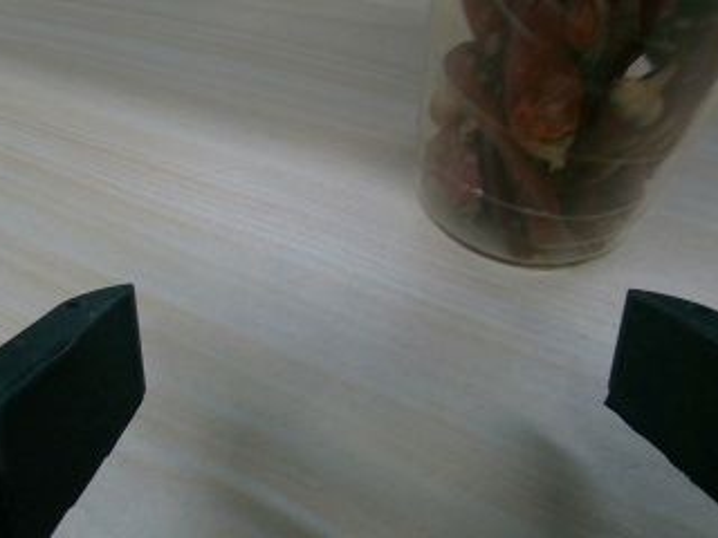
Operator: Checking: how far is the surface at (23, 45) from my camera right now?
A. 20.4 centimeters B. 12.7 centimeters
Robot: A
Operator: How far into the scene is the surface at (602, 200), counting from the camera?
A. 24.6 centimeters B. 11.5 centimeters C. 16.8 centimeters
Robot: B
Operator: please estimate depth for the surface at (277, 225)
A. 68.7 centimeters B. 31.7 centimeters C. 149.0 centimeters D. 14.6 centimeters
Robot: D
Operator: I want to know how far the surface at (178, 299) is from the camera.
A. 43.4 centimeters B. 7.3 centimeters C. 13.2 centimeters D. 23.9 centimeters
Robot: C
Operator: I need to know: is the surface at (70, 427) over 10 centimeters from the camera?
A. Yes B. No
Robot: B
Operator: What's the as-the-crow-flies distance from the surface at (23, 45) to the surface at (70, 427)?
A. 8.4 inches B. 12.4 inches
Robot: A
